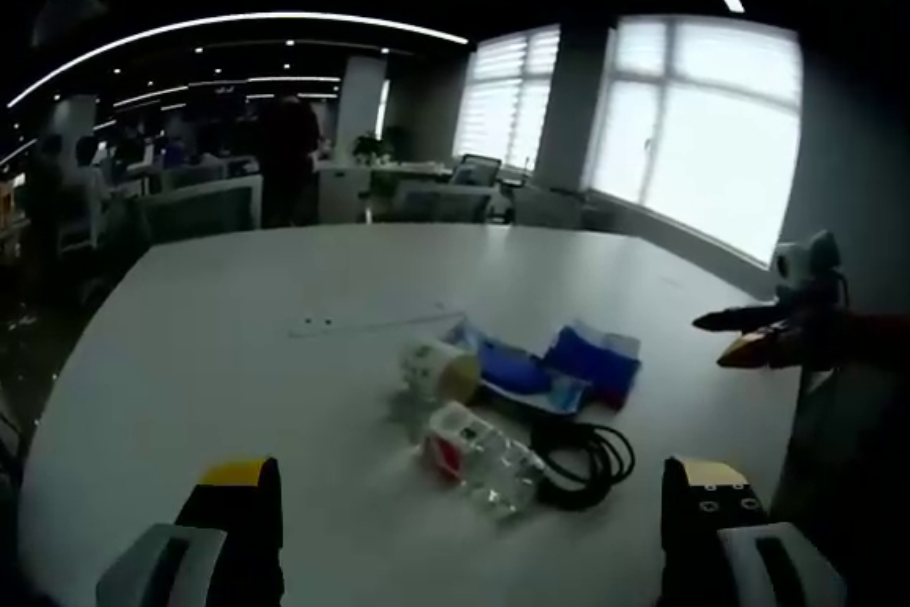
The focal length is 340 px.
Determine the physical width of the paper cup at (437, 370).
Answer:
6.2 centimetres
Camera-to-paper cup at (437, 370) range?
Answer:
35.6 centimetres
Need the paper cup at (437, 370)'s length.
Answer:
9.4 centimetres
